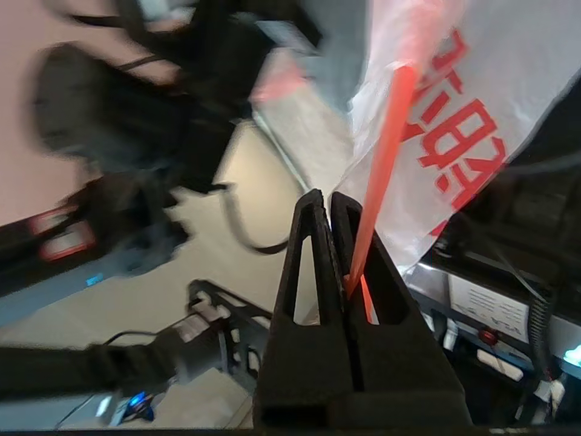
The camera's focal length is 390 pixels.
### If you stretched a string from pixel (255,281) straight to pixel (557,254), how long would it be (mm)? Use a full sentence.
The 3D distance between pixel (255,281) and pixel (557,254) comes to 1042 mm.

### How far off is pixel (255,281) from whoever took this picture (mm)? Use a full sentence.
The camera sees pixel (255,281) at a depth of 1357 mm.

### What's the camera's distance to pixel (557,254) (mm)? Use a full sentence.
The camera is separated from pixel (557,254) by 420 mm.

### What's the distance from my viewpoint to pixel (206,219) (mm)? Use a full sentence.
As far as I can tell, pixel (206,219) is 1240 mm from the camera.

